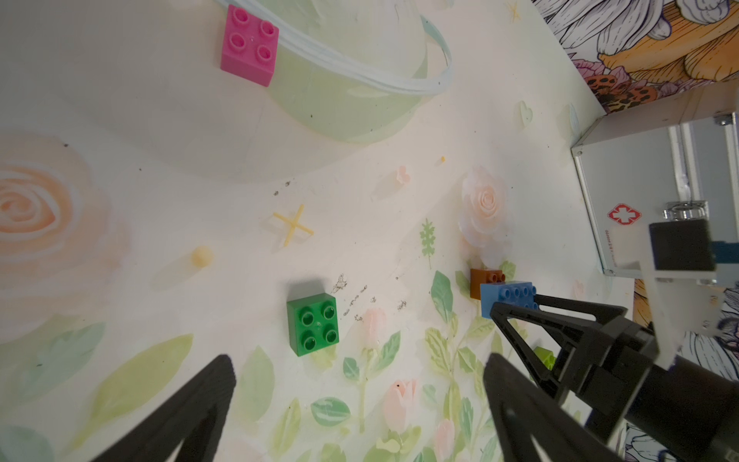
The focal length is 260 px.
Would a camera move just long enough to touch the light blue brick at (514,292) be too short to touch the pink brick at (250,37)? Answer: No
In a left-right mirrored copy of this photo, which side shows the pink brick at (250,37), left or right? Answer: Right
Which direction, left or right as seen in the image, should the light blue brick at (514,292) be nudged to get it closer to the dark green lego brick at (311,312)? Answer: Left
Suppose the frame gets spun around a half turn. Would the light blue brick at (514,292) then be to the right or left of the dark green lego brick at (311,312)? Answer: Left
